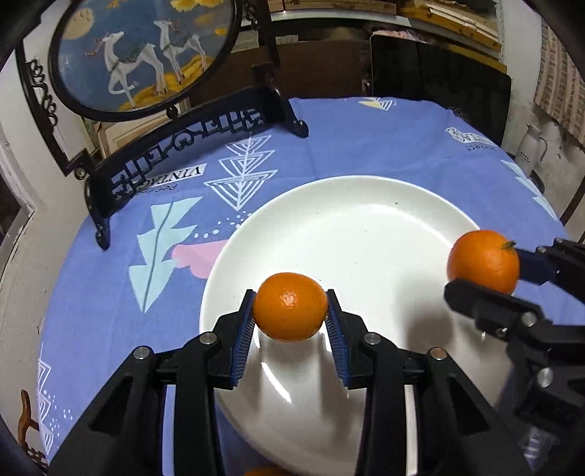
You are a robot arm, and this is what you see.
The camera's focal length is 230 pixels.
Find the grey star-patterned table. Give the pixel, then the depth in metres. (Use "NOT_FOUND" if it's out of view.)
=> NOT_FOUND
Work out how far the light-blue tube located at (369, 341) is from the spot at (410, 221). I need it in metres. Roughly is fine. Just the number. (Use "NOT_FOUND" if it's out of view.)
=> NOT_FOUND
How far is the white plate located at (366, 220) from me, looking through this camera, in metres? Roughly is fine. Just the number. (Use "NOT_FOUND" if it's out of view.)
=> 0.21
